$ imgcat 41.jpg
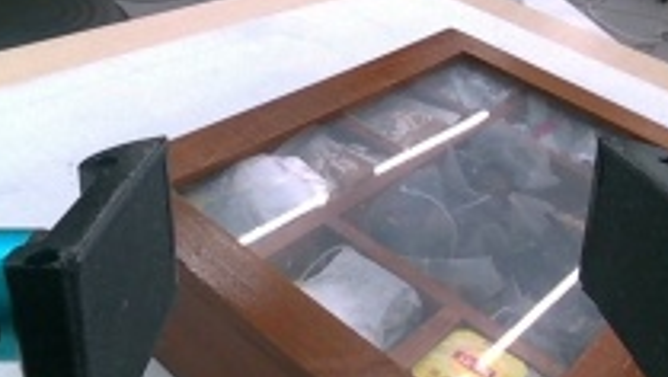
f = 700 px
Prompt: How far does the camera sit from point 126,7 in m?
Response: 2.218 m

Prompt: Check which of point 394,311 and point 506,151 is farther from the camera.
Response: point 506,151

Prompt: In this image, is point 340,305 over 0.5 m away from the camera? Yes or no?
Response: no

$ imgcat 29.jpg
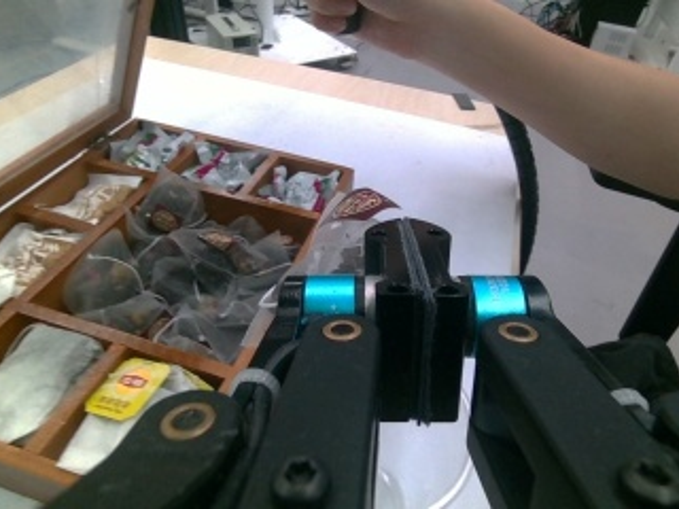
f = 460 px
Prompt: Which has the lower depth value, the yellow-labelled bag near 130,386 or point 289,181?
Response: the yellow-labelled bag near 130,386

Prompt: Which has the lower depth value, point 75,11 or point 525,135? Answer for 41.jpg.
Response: point 525,135

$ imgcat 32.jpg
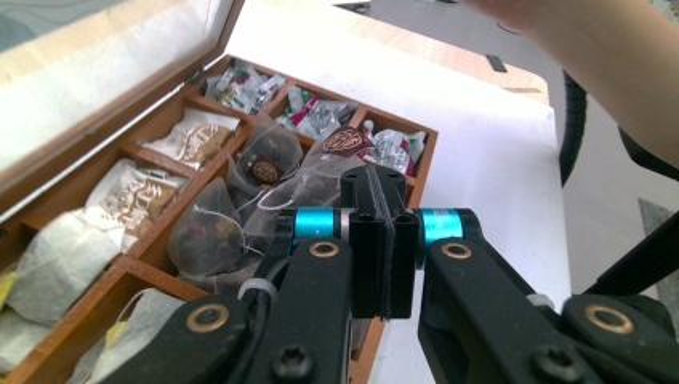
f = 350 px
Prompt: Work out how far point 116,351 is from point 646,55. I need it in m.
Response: 0.372 m

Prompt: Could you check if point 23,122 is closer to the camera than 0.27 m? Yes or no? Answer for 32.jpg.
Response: yes

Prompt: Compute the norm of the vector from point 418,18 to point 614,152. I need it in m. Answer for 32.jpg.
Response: 1.371 m

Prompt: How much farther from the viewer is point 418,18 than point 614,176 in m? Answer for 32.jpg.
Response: 0.722 m

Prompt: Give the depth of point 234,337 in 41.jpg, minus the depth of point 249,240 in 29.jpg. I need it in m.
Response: -0.094 m

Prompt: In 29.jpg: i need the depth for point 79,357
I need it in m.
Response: 0.229 m

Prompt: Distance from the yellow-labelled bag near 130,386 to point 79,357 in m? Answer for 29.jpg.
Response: 0.034 m

